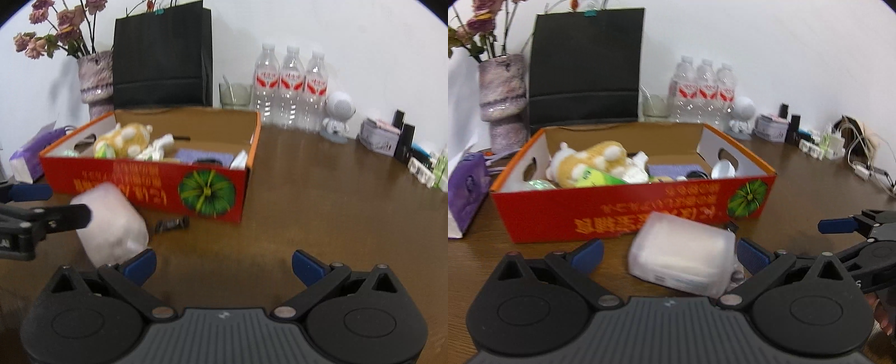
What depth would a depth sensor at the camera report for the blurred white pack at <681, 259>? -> I'd estimate 16.1 cm.
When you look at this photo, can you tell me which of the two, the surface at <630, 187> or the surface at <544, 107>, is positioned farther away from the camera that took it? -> The surface at <544, 107> is the more distant one.
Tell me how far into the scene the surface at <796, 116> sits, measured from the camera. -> Approximately 61.5 cm.
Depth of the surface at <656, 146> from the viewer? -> 41.3 cm from the camera.
